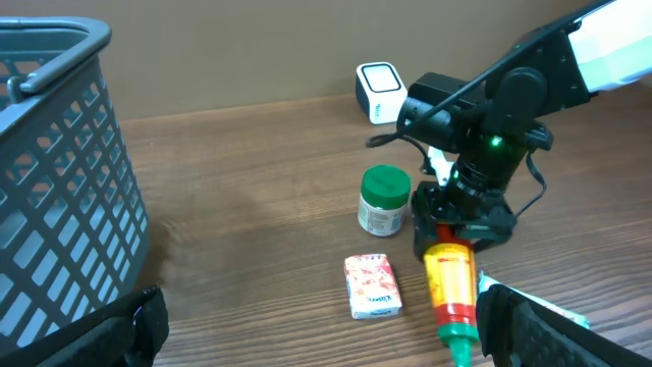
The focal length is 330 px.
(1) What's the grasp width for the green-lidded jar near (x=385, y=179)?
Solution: around 6.1 cm
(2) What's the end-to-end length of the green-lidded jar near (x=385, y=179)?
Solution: around 9.8 cm
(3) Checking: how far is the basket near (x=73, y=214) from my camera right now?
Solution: around 27.7 cm
